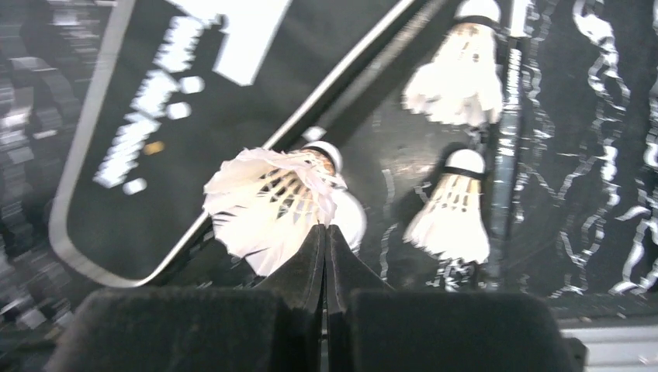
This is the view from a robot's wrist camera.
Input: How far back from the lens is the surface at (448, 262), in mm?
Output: 308 mm or so.
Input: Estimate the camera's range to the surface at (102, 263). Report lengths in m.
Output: Estimated at 0.302 m.
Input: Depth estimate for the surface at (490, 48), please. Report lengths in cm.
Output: It's 22.3 cm away.
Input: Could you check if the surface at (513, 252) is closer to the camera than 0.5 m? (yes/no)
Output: yes
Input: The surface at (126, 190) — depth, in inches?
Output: That's 11.2 in.
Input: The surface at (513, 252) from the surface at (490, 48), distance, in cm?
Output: Estimated: 18.0 cm.
